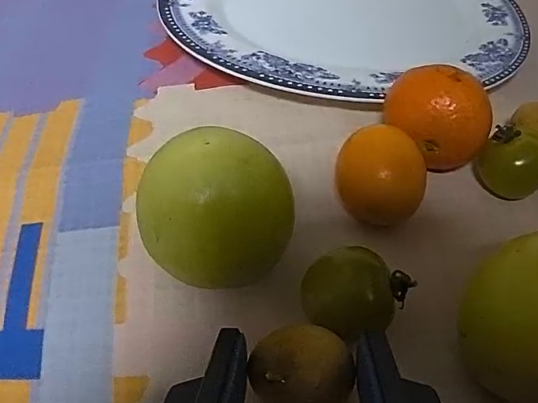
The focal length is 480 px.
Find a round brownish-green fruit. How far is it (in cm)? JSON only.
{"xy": [212, 195], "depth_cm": 13.0}
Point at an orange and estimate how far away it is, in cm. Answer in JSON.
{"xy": [439, 106], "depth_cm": 16.6}
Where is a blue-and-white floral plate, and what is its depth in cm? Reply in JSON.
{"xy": [308, 11], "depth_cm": 26.2}
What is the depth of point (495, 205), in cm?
18.1
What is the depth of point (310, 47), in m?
0.238
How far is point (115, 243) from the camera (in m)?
0.164
